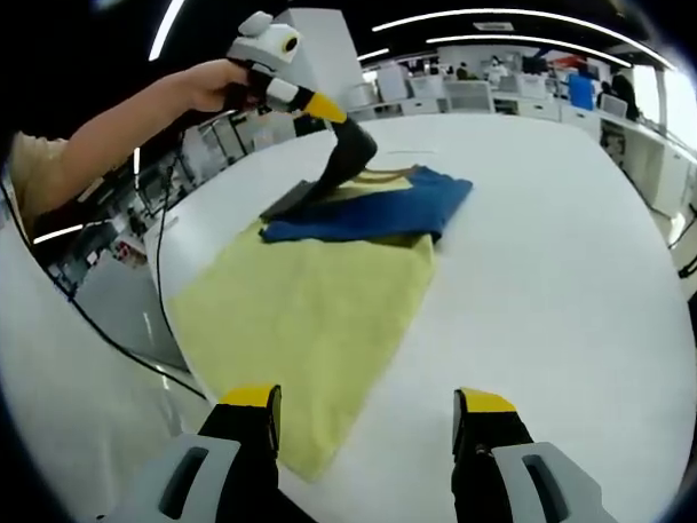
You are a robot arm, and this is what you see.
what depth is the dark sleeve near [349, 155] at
0.279 metres
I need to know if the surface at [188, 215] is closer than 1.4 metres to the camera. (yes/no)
yes
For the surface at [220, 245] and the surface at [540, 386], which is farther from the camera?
the surface at [220, 245]
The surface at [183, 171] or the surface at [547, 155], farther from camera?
the surface at [183, 171]
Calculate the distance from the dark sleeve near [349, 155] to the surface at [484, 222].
0.177 metres
